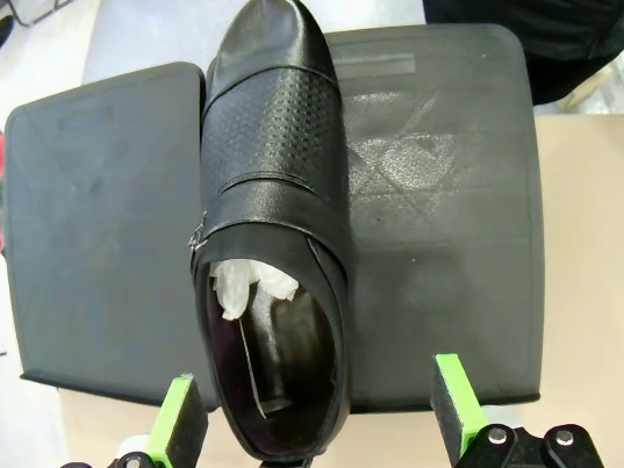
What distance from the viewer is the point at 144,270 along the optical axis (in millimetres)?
288

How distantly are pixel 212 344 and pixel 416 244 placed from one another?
13.6 centimetres

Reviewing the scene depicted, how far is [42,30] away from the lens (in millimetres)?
1840

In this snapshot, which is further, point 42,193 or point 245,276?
point 42,193

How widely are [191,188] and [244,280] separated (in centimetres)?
8.7

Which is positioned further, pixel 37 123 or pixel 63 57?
pixel 63 57

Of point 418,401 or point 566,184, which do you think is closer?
point 418,401

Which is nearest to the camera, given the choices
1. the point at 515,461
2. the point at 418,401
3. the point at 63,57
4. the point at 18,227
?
the point at 515,461

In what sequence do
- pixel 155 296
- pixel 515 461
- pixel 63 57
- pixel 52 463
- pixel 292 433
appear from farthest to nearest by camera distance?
pixel 63 57 → pixel 52 463 → pixel 155 296 → pixel 292 433 → pixel 515 461

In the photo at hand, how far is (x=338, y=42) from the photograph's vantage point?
0.259 meters

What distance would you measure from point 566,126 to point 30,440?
6.695 ft

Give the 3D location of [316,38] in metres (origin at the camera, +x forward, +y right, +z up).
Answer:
(0.231, 0.003, 0.115)

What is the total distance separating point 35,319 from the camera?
313 millimetres

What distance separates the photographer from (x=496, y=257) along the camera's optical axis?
247 mm

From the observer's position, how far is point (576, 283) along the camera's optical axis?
0.306 metres

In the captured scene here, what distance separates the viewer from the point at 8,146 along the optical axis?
0.307 m

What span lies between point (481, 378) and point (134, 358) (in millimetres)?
253

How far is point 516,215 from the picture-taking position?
0.797ft

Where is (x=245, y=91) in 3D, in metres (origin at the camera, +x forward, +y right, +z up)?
(0.224, -0.036, 0.080)

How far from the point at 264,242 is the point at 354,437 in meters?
0.226

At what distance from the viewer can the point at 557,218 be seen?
320 millimetres

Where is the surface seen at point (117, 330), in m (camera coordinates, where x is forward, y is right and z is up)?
(0.297, -0.150, -0.073)

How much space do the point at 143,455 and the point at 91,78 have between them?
1.994m
